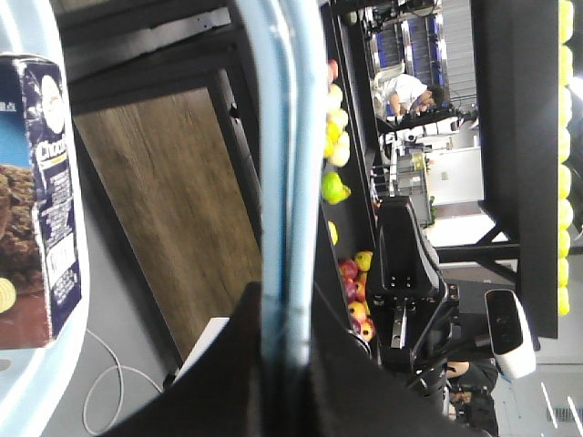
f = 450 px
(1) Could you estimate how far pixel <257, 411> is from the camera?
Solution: 6.4 cm
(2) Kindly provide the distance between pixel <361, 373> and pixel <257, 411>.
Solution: 2.0 cm
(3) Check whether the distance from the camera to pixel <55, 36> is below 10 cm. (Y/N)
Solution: N
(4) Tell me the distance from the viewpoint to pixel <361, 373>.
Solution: 7.5 cm
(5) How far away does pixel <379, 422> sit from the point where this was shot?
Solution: 6.0 cm
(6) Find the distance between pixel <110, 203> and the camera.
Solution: 129.2 cm
